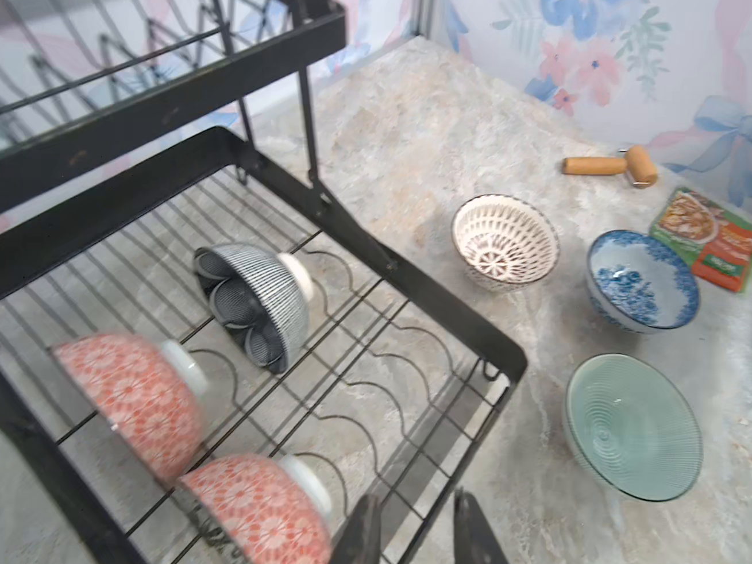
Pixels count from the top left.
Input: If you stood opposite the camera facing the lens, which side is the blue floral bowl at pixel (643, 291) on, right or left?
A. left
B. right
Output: A. left
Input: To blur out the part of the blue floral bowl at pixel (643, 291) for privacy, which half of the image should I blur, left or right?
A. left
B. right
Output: B. right
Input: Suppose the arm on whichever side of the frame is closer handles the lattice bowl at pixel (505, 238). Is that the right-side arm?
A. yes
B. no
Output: A. yes
